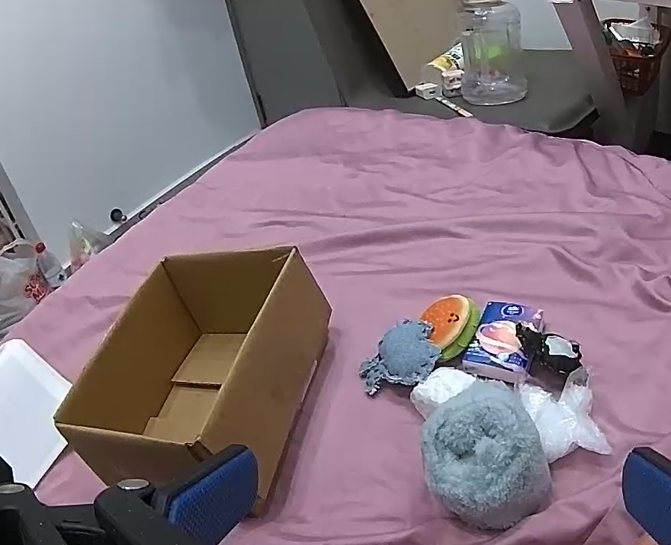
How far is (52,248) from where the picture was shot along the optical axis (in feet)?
5.21

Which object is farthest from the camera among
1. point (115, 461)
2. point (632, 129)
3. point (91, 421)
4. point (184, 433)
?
point (632, 129)

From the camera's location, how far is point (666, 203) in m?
0.53

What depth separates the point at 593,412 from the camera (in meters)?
0.38

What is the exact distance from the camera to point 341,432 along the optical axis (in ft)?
1.40

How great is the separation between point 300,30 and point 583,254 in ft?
4.61

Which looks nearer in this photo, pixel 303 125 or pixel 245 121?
pixel 303 125

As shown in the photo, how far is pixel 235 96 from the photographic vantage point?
1.95 meters

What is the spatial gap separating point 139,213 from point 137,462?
1511mm

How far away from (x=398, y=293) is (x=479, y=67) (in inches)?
21.24

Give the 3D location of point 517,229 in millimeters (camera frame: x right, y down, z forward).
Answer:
(183, -45, 557)

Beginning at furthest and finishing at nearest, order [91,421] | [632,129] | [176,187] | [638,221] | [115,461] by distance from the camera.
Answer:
[176,187] > [632,129] > [638,221] > [91,421] > [115,461]

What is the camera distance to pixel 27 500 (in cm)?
8.0

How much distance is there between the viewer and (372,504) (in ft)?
1.21

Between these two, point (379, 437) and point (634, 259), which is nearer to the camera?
point (379, 437)

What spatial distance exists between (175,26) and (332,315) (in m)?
1.53

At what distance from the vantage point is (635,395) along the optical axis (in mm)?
374

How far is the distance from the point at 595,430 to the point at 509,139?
0.47m

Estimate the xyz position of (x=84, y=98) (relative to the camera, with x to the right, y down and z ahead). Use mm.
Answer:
(-775, -525, 1550)

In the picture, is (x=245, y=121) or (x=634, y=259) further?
(x=245, y=121)

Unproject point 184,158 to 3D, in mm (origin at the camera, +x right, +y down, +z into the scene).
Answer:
(-522, -390, 1877)

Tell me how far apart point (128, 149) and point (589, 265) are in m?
1.57

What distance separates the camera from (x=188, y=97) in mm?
1817
